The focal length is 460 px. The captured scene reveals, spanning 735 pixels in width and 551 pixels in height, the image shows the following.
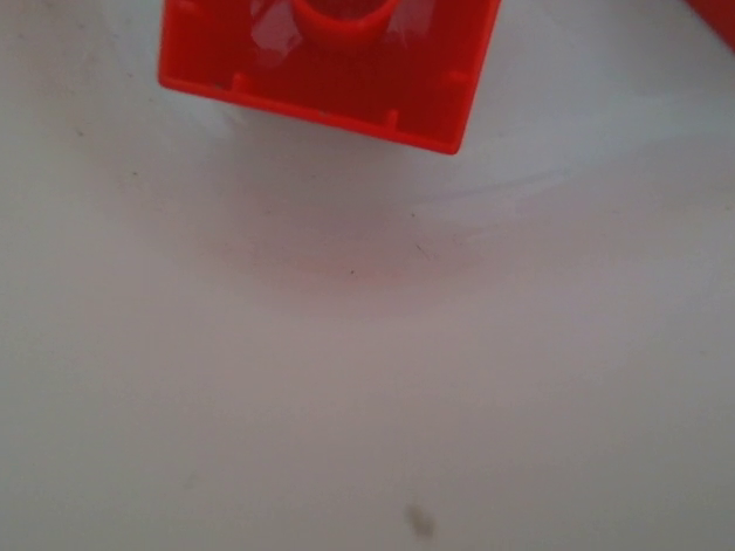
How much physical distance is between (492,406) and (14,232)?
94mm

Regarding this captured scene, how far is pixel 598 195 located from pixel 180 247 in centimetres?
7.3

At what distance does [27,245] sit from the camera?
0.079 meters

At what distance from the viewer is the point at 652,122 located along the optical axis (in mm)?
76

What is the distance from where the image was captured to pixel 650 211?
0.265 ft

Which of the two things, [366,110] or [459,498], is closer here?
[366,110]

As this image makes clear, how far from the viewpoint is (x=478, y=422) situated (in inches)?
3.69

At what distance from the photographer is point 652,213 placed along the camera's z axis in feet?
0.266

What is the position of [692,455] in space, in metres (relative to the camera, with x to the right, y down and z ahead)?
(0.069, 0.039, 0.099)

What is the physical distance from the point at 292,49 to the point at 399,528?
0.098 metres

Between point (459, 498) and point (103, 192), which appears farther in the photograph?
point (459, 498)

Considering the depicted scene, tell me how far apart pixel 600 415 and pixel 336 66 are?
3.31 inches

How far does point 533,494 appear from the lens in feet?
0.240

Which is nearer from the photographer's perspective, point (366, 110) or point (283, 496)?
point (366, 110)

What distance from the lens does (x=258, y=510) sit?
99 millimetres

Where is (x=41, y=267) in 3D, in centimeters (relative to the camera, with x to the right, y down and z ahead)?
(-5.8, -0.1, 8.0)

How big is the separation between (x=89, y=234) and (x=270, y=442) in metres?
0.052

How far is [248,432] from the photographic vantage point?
3.64 inches

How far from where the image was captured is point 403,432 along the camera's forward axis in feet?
0.308

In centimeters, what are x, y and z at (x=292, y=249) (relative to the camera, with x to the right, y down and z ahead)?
(-1.3, -0.5, 8.1)
